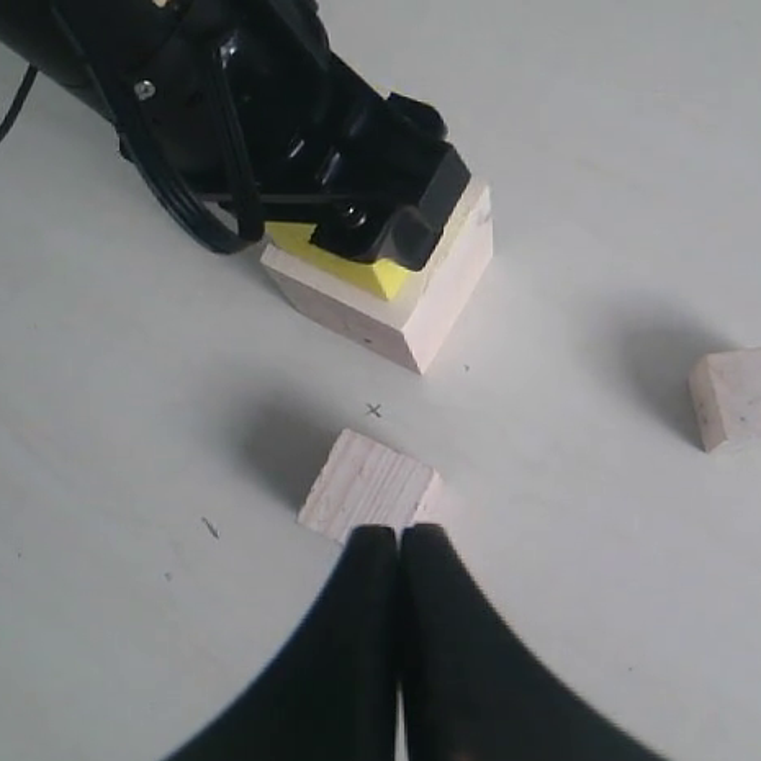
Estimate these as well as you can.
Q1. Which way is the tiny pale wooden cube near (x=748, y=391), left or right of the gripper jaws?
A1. right

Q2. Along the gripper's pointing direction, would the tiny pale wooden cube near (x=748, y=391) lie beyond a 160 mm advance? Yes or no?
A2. Yes

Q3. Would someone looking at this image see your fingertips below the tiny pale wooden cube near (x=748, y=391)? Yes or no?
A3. Yes

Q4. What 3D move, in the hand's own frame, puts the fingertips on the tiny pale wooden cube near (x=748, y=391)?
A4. Right: 162 mm, down: 66 mm and forward: 233 mm

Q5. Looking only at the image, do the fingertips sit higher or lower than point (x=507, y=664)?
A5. Higher

